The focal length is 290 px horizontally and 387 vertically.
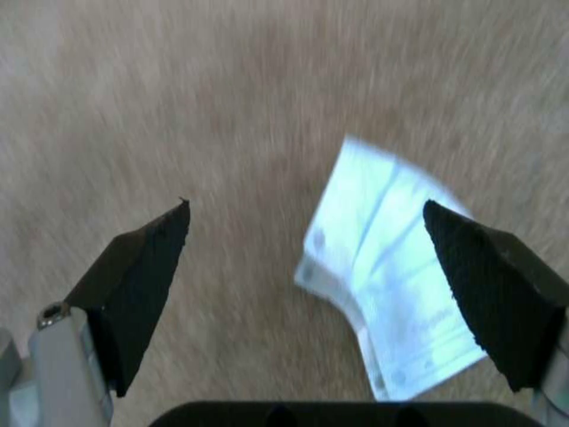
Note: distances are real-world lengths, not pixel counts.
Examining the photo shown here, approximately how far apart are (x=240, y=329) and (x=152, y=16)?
0.282m

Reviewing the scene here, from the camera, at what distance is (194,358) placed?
20.0cm

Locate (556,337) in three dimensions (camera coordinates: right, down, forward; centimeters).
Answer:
(6.7, 2.3, 7.1)

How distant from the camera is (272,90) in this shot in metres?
0.243

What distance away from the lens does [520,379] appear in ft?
0.257

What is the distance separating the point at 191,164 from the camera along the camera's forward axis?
24.7cm

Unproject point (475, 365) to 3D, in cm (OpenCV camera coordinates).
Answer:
(10.0, 6.1, 15.1)

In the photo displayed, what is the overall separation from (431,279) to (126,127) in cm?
28.3

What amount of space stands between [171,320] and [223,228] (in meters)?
0.064

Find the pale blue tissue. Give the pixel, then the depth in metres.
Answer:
[385,273], 0.169 metres

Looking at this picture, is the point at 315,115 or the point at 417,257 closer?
the point at 417,257

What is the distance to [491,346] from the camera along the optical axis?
0.089 metres

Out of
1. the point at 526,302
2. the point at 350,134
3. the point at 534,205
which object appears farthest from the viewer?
the point at 350,134

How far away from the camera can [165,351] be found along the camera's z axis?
207 mm

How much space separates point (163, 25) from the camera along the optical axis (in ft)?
1.016

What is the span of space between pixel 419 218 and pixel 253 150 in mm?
130

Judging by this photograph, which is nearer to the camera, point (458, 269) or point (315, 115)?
point (458, 269)

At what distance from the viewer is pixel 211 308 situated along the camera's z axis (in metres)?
0.208
